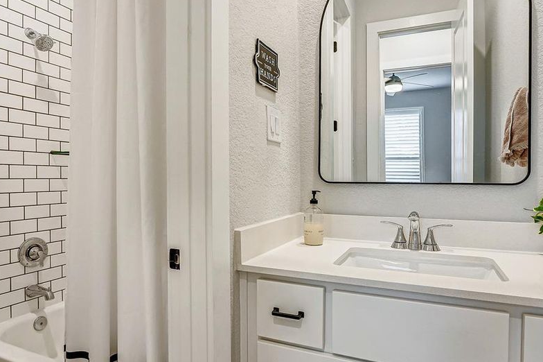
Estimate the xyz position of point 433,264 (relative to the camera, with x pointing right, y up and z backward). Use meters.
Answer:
(0.58, -0.30, -1.24)

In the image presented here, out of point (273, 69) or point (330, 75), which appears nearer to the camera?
point (273, 69)

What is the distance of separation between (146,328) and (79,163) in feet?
1.76

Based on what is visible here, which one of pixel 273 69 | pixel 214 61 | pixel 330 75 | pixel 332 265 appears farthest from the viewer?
pixel 330 75

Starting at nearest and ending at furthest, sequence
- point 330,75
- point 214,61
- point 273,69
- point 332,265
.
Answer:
point 214,61, point 332,265, point 273,69, point 330,75

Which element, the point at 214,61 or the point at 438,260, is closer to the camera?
the point at 214,61

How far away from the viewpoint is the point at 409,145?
1424 millimetres

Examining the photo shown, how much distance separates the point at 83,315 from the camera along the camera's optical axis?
3.55 feet

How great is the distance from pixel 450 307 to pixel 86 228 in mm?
1059

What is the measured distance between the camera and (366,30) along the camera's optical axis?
1514 millimetres

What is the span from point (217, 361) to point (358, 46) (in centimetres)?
133

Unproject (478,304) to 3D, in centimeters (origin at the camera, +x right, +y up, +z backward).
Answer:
(51, -31, -87)

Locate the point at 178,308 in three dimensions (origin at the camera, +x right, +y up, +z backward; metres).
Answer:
(-0.25, -0.35, -0.95)

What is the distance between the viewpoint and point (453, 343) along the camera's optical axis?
2.88 feet

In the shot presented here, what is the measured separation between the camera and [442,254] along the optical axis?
4.11 ft

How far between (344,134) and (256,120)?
0.51 meters

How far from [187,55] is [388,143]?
3.00 feet

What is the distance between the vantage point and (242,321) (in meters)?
1.09

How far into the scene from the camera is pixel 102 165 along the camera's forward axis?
3.39 feet

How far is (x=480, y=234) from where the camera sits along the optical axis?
52.4 inches

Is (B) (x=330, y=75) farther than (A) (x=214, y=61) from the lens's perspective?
Yes

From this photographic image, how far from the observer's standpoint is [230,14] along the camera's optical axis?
105 centimetres

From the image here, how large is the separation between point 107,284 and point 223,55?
0.75 m
